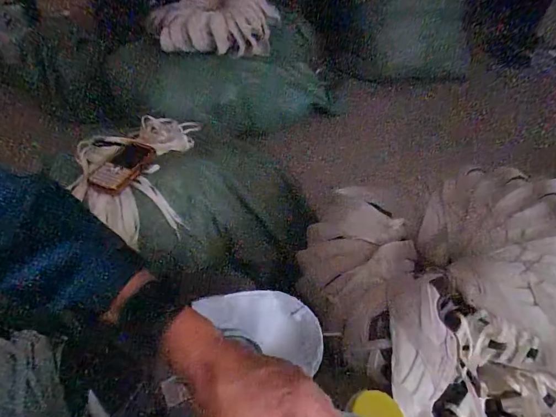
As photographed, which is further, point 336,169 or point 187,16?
point 336,169

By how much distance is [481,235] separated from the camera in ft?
1.839

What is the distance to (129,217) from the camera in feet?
1.988

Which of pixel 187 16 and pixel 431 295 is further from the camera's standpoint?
pixel 431 295

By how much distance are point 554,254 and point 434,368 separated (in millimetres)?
246

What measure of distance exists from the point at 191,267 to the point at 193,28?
15.77 inches

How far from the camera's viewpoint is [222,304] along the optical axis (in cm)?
40.6

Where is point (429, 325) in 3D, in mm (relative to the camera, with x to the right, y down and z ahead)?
(181, 140, 437)

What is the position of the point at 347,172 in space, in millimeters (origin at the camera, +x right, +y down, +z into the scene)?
(119, -61, 621)

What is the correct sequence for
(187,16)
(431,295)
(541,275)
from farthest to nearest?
1. (541,275)
2. (431,295)
3. (187,16)

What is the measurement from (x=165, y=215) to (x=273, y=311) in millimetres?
294

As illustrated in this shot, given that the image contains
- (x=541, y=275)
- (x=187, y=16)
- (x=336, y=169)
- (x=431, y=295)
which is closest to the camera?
(x=187, y=16)

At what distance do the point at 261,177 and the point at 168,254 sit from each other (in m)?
0.210

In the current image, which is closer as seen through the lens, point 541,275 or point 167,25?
point 167,25

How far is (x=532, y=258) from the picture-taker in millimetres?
512

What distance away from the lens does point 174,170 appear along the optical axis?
652 millimetres

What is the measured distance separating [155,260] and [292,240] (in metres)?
0.252

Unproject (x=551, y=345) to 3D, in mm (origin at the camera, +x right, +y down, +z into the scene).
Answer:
(350, 175, 467)

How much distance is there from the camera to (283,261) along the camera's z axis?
692 millimetres

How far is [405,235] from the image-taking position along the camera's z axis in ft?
2.203

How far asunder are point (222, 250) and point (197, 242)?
0.048 meters

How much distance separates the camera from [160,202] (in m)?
0.615

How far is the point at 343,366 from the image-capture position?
0.477m
